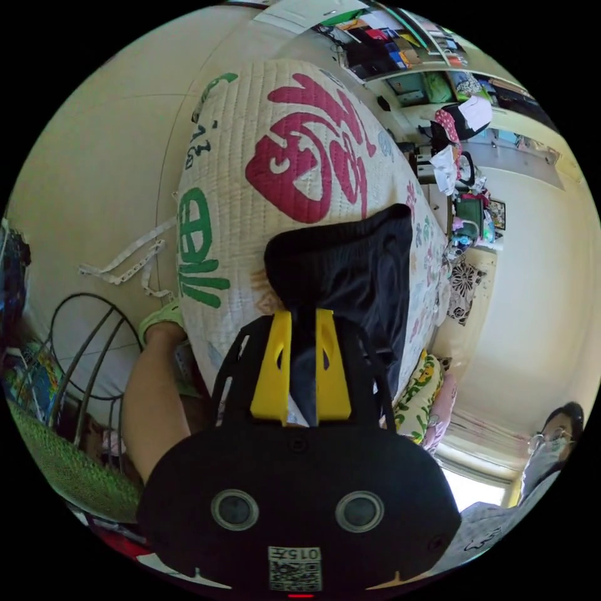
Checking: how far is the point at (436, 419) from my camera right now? About 104.1cm.
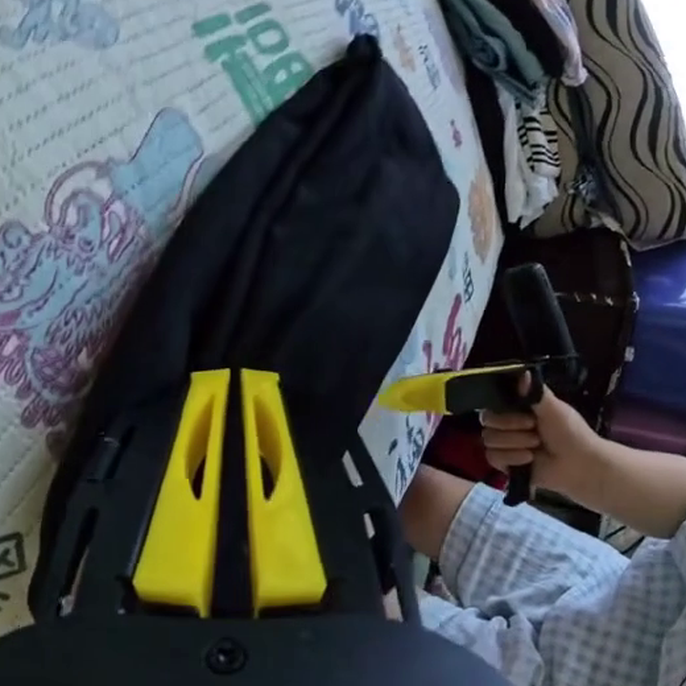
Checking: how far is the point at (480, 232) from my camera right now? About 52.9cm.
